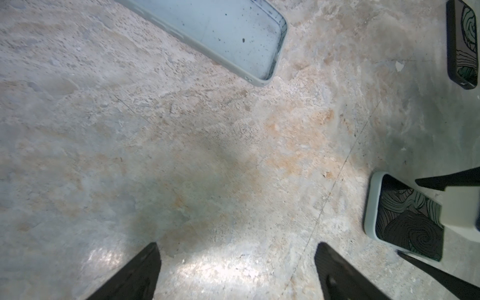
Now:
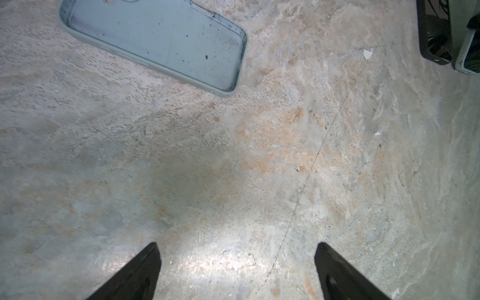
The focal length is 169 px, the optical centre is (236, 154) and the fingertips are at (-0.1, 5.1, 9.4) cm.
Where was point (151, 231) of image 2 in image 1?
[165, 223]
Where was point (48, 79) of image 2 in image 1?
[71, 34]
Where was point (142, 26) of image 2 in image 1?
out of view
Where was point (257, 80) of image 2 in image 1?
[292, 74]
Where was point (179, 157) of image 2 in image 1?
[204, 143]
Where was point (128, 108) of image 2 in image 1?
[155, 80]
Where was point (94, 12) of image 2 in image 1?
out of view
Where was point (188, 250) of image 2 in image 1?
[203, 249]
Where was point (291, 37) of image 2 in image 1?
[328, 35]
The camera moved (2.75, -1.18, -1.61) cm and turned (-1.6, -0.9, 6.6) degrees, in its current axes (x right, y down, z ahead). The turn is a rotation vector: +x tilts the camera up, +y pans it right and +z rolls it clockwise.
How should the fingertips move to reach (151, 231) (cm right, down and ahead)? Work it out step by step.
In image 1: (165, 223)
Lens distortion: small
With the camera's turn undone = (165, 223) rotated by (1.6, 0.9, -6.6) degrees = (177, 225)
Parallax in x = 177 - 151 = 26 px
Pixels from centre = 177 - 236 = -59 px
Depth = (focal length × move right - pixels from centre × move ahead) / parallax = (169 × 2.75 - (-59) × (-1.61)) / 26 = (464.75 - 94.99) / 26 = 369.76 / 26 = 14.2 cm
Right of the camera ≈ -7.1 cm
Down from the camera ≈ 6.1 cm
From the fingertips = (right, down, depth) - fingertips = (-7.1, 6.1, 14.2) - (-0.1, 5.1, 9.4) = (-7.0, 1.0, 4.8) cm
Would the fingertips close on that exact spot? no
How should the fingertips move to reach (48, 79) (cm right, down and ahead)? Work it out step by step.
In image 1: (71, 34)
Lens distortion: small
With the camera's turn undone = (71, 34) rotated by (1.6, 0.9, -6.6) degrees = (60, 49)
Parallax in y = 49 - 79 = -30 px
Pixels from centre = 49 - 154 = -105 px
Depth = (focal length × move down - pixels from centre × move ahead) / parallax = (169 × (-1.18) - (-105) × (-1.61)) / (-30) = (-199.42 - 169.05) / (-30) = -368.47 / (-30) = 12.3 cm
Right of the camera ≈ -13.8 cm
Down from the camera ≈ -5.1 cm
From the fingertips = (right, down, depth) - fingertips = (-13.8, -5.1, 12.3) - (-0.1, 5.1, 9.4) = (-13.7, -10.2, 2.9) cm
Would the fingertips close on that exact spot? no
